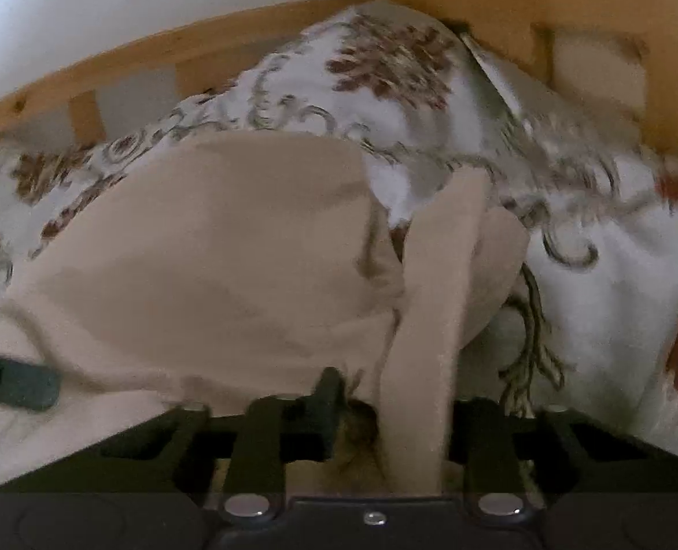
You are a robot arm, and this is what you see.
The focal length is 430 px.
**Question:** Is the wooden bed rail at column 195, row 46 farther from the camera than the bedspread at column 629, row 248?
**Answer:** yes

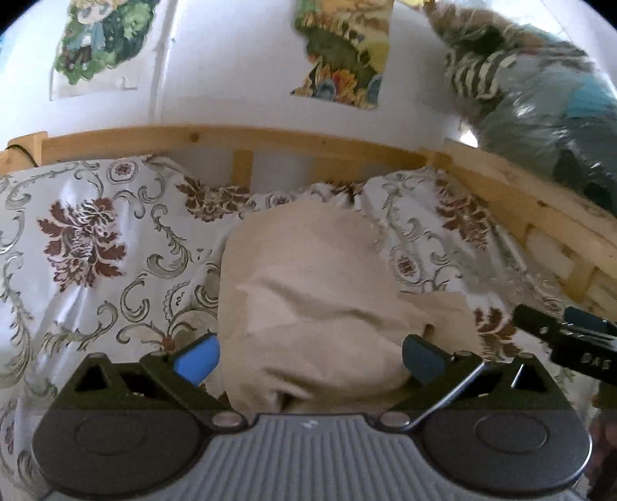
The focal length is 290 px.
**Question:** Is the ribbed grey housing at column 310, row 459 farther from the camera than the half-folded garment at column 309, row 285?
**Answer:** no

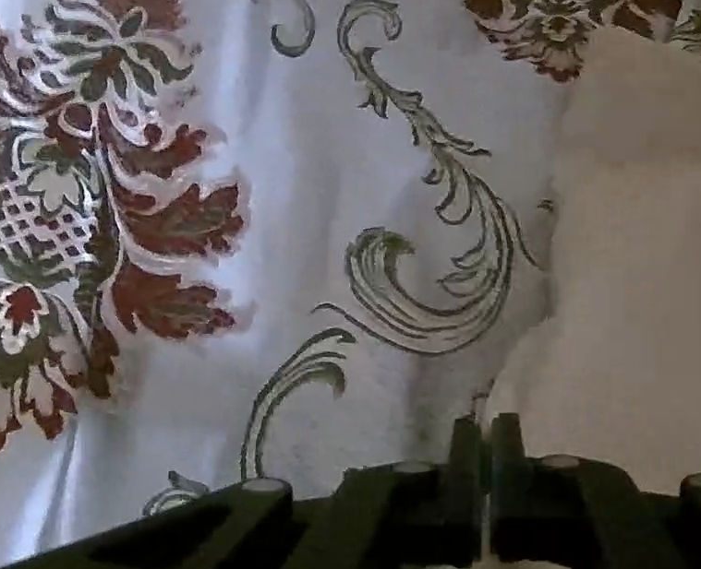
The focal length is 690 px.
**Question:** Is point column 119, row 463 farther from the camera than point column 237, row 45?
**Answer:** no

